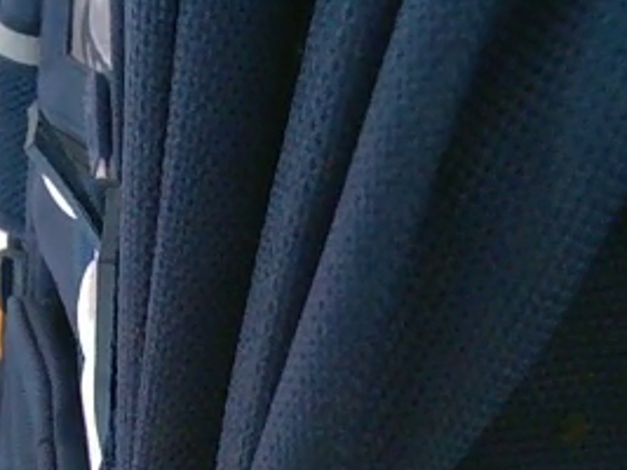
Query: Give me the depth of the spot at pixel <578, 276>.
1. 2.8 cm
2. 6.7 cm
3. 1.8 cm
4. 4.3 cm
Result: 2
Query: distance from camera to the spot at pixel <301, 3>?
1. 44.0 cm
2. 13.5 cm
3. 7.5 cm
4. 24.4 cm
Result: 3
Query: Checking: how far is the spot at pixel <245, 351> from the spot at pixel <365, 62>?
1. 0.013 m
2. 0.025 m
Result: 2
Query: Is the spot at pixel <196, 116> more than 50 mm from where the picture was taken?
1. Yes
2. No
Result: 1
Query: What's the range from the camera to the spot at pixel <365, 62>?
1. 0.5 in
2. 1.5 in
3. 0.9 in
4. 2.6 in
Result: 4
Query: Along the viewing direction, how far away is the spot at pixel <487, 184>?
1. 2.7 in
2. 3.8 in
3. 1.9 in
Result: 1
